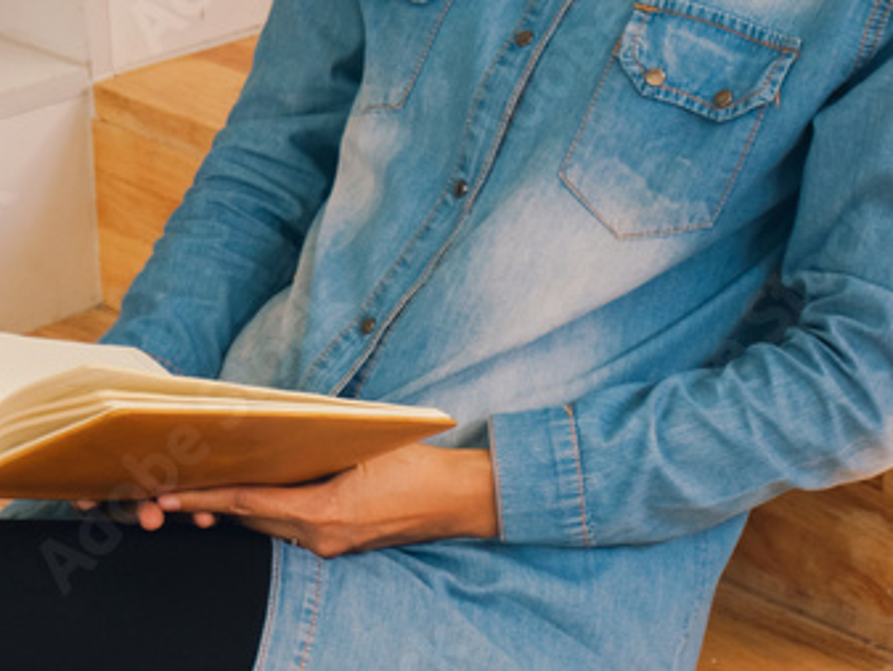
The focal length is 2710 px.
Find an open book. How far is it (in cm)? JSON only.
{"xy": [94, 417], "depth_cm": 111.6}
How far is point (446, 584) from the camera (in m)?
1.286
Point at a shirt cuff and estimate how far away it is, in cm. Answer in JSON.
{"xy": [541, 478], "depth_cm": 128.0}
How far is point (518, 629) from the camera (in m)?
1.288
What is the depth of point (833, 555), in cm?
154.6
